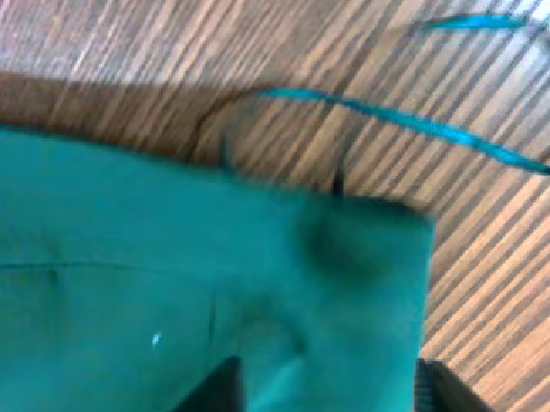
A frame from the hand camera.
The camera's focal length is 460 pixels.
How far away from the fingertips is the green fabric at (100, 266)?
71 millimeters
